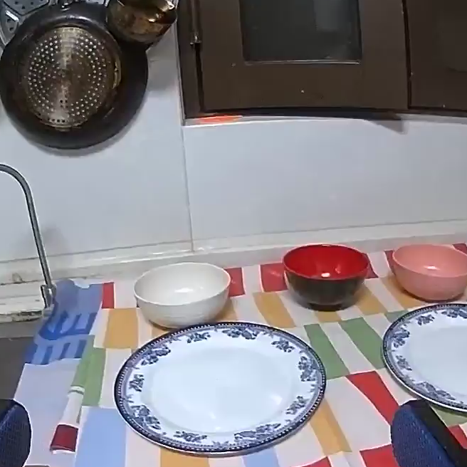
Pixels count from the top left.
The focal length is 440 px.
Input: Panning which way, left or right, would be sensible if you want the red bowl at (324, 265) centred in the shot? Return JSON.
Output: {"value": "right"}
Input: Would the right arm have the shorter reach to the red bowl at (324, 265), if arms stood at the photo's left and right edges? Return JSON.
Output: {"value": "yes"}
